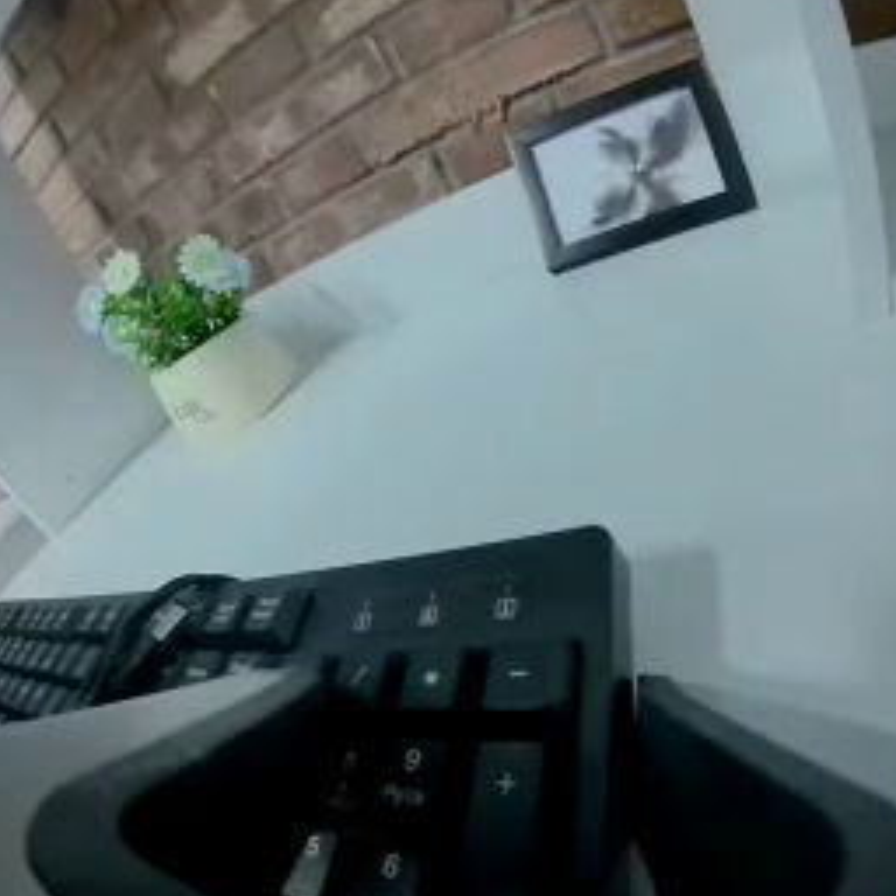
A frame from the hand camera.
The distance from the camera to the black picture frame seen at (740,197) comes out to 32.7 centimetres.
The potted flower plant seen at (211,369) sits 41.1 centimetres from the camera.
